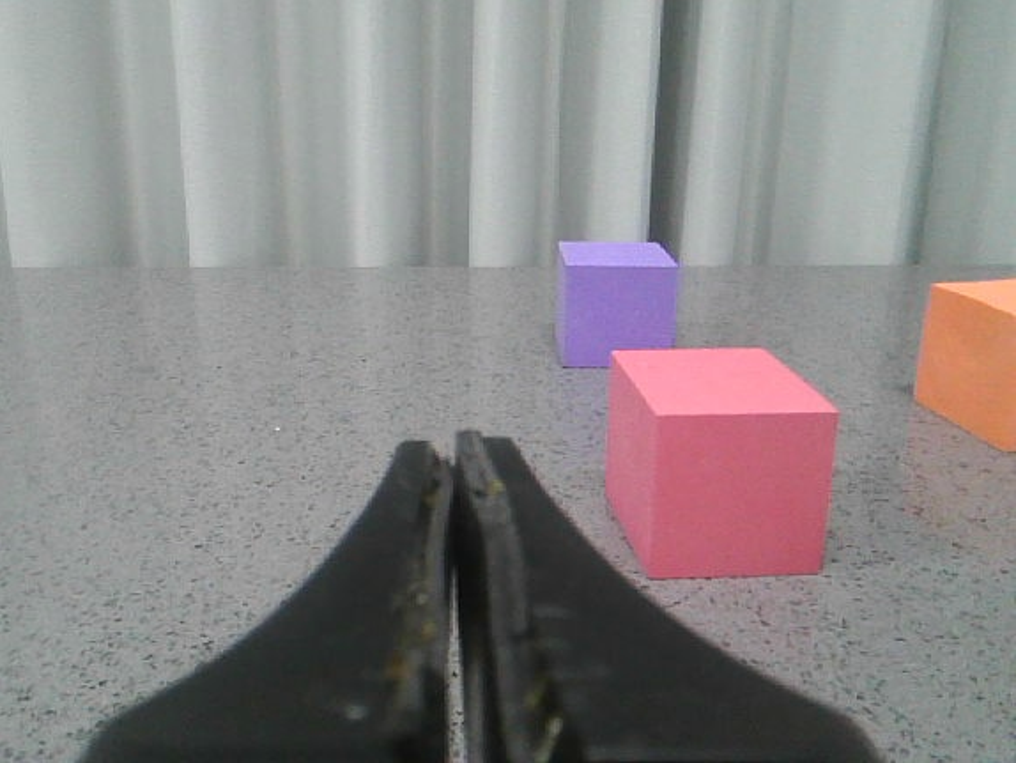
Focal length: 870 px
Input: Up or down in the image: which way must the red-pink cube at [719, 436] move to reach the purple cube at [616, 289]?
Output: up
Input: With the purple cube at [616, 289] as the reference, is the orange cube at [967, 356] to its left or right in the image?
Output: right
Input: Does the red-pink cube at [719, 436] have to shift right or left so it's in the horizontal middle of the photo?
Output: left
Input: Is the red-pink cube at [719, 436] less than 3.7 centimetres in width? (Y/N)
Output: N
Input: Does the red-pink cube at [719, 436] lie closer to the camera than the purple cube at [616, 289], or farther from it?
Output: closer
